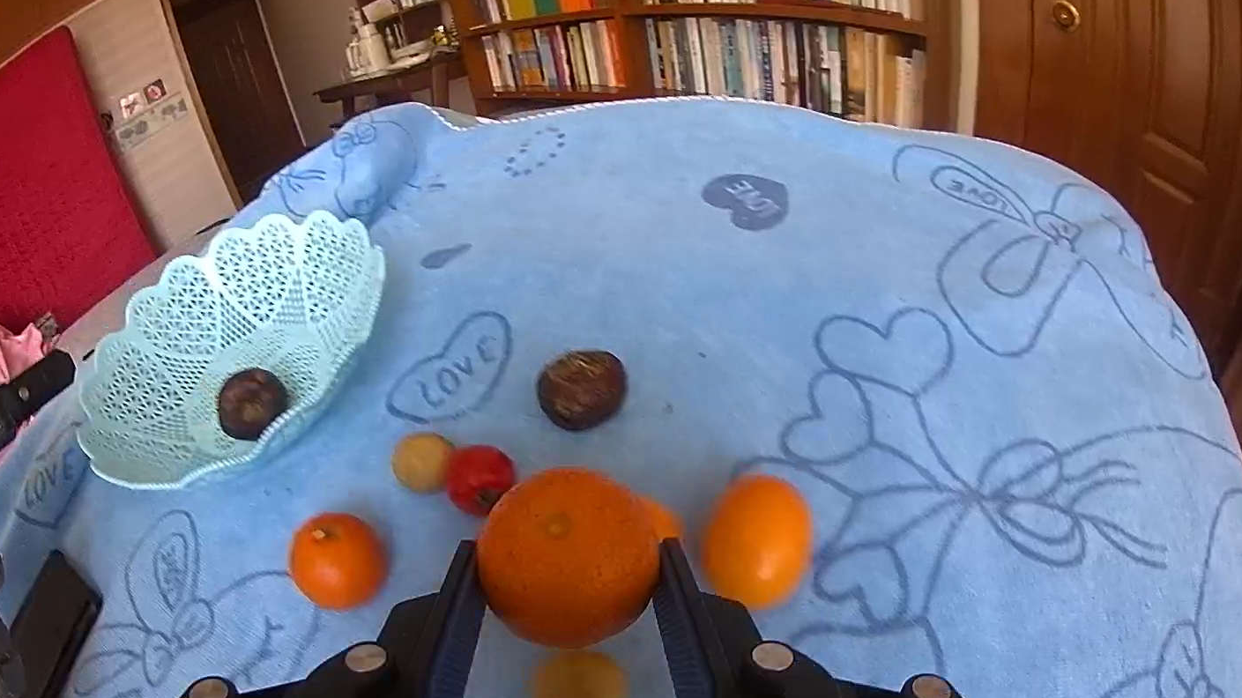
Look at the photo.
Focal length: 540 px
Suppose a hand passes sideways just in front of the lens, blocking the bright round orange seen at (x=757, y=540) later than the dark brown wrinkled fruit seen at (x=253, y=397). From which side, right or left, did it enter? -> left
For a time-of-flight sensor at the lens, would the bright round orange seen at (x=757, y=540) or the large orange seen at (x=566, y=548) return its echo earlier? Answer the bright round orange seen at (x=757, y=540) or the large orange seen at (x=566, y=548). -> the large orange
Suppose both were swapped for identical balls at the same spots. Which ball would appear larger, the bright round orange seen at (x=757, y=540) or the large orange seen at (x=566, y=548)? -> the large orange
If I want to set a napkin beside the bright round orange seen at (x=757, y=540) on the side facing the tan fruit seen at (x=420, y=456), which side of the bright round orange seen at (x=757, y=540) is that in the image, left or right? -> left
